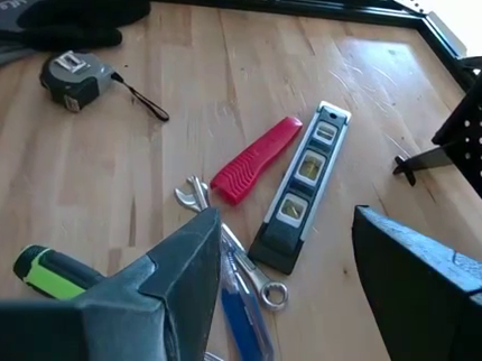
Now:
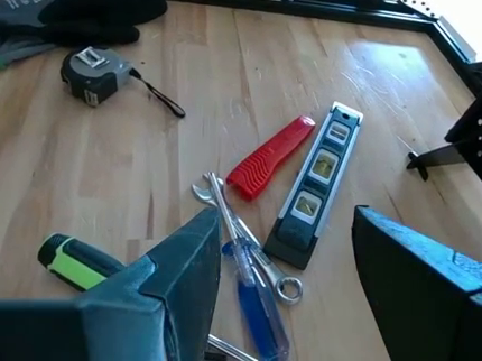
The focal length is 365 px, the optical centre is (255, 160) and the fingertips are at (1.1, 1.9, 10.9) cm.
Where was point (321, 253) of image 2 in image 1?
[307, 257]
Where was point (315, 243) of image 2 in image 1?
[301, 247]
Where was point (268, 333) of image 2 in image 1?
[252, 340]
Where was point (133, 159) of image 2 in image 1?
[116, 165]
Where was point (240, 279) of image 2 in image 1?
[224, 286]
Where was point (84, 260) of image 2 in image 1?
[61, 272]
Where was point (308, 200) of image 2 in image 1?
[294, 202]
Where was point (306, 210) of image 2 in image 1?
[292, 213]
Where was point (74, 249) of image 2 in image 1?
[50, 261]
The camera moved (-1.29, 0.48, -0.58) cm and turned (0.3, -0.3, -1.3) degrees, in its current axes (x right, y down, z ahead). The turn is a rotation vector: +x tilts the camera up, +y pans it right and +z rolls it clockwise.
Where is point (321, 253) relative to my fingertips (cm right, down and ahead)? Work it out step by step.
Same point in image 1: (307, 257)
Lens distortion: small
Without the rotation = (307, 257) rotated by (-0.3, 0.3, 1.3) degrees = (307, 260)
Parallax in x = 307 - 321 = -14 px
Pixels from centre = 307 - 255 = 52 px
Depth = (focal length * move right - pixels from centre * move ahead) / parallax = (365 * (-1.29) - 52 * (-0.58)) / (-14) = (-470.85 - (-30.16)) / (-14) = -440.69 / (-14) = 31.5 cm
Right of the camera = (x - centre x) * depth / focal length = (321 - 255) * 31.5 / 365 = 5.7 cm
Down from the camera = (y - centre y) * depth / focal length = (253 - 160) * 31.5 / 365 = 8.0 cm
Offset = (right, down, depth) - fingertips = (5.7, 8.0, 31.5) - (1.1, 1.9, 10.9) = (4.6, 6.1, 20.6) cm
Would closing now pinch that exact spot? no
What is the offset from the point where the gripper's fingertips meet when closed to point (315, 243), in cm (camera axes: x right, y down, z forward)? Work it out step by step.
Same point in image 1: (301, 247)
Lens distortion: small
Without the rotation = (301, 247) rotated by (-0.3, 0.3, 1.3) degrees = (301, 250)
Parallax in x = 301 - 315 = -14 px
Pixels from centre = 301 - 255 = 46 px
Depth = (focal length * move right - pixels from centre * move ahead) / parallax = (365 * (-1.29) - 46 * (-0.58)) / (-14) = (-470.85 - (-26.68)) / (-14) = -444.17 / (-14) = 31.7 cm
Right of the camera = (x - centre x) * depth / focal length = (315 - 255) * 31.7 / 365 = 5.2 cm
Down from the camera = (y - centre y) * depth / focal length = (243 - 160) * 31.7 / 365 = 7.2 cm
Offset = (right, down, depth) - fingertips = (5.2, 7.2, 31.7) - (1.1, 1.9, 10.9) = (4.1, 5.3, 20.8) cm
Would closing now pinch that exact spot? no
